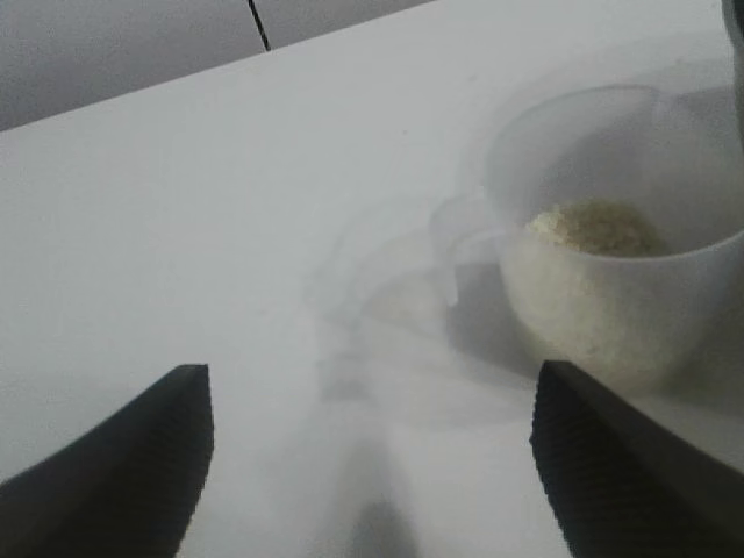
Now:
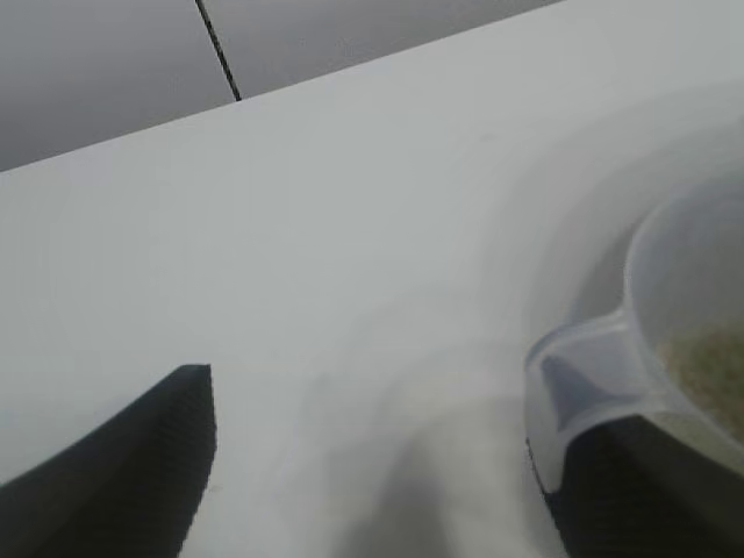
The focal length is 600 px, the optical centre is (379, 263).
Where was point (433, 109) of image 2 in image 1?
[433, 51]
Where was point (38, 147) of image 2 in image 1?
[101, 85]
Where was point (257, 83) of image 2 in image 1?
[286, 30]
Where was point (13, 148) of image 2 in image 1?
[80, 86]
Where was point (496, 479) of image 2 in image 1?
[457, 311]
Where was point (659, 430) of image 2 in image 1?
on the gripper
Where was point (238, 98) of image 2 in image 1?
[270, 44]
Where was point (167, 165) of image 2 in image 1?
[213, 98]
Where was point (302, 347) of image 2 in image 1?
[322, 230]
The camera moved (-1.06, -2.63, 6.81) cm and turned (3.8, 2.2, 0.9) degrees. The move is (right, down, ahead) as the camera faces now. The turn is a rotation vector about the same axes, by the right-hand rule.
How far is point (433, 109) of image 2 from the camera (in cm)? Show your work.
In image 1: (433, 51)
Lens distortion: small
Corrected for the turn = (433, 51) rotated by (-3.8, -2.2, -0.9) degrees = (406, 95)
Shift in x = 406 - 433 = -27 px
Pixels from centre = 406 - 379 = 27 px
Depth = (focal length · move right - pixels from centre · move ahead) / shift = (600 · (-1.06) - 27 · 6.81) / (-27) = (-636 - 183.87) / (-27) = -819.87 / (-27) = 30.4 cm
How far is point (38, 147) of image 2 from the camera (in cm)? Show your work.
In image 1: (101, 85)
Lens distortion: small
Corrected for the turn = (101, 85) rotated by (-3.8, -2.2, -0.9) degrees = (75, 129)
Shift in x = 75 - 38 = 37 px
Pixels from centre = 75 - 379 = -304 px
Depth = (focal length · move right - pixels from centre · move ahead) / shift = (600 · (-1.06) - (-304) · 6.81) / 37 = (-636 - (-2070.24)) / 37 = 1434.24 / 37 = 38.8 cm
